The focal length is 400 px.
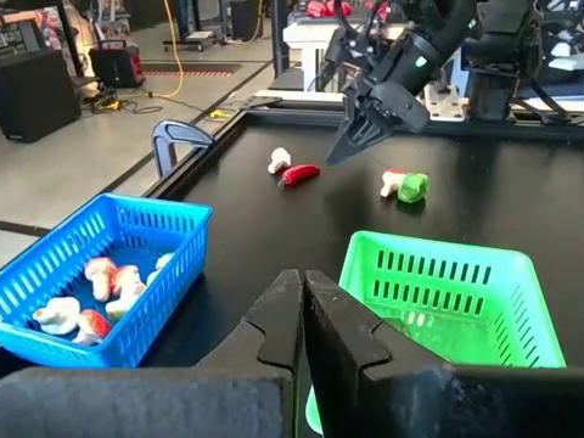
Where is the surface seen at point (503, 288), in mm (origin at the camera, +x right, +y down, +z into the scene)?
(138, 46, 264)

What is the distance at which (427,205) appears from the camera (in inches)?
16.49

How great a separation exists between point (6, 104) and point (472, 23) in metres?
3.38

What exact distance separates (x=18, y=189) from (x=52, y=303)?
8.210 ft

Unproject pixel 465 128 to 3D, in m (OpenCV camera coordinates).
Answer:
(0.242, -0.127, 0.567)

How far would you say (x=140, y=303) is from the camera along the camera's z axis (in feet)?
0.78

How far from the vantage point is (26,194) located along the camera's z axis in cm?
223.2

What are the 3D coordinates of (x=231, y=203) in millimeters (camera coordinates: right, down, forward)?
(-67, -17, 431)

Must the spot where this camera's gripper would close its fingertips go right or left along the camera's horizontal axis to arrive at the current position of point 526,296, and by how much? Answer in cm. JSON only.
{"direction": "right", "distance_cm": 13.1}

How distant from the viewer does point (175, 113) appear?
129.94 inches

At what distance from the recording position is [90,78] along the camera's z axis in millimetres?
3716

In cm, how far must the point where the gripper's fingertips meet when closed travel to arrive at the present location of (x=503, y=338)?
19.9

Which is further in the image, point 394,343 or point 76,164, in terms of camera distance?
point 76,164

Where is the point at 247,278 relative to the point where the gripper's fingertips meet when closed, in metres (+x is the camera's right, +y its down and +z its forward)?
(-0.041, 0.029, 0.218)

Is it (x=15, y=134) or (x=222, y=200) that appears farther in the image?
(x=15, y=134)

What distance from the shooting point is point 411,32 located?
404 mm

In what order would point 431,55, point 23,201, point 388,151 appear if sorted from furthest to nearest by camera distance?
1. point 23,201
2. point 388,151
3. point 431,55

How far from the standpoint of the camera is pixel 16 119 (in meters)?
2.84

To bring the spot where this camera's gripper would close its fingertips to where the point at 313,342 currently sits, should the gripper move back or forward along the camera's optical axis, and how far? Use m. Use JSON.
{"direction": "back", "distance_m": 0.023}

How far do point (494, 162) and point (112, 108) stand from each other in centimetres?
361.3

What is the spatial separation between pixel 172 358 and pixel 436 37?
38.2 cm

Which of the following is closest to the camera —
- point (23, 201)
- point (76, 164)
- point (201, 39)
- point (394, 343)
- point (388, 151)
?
point (394, 343)

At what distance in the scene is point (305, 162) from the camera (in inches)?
20.15

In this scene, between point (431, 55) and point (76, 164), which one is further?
point (76, 164)

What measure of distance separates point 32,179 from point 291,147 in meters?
2.46

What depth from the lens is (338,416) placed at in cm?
7.2

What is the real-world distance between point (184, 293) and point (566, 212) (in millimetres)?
373
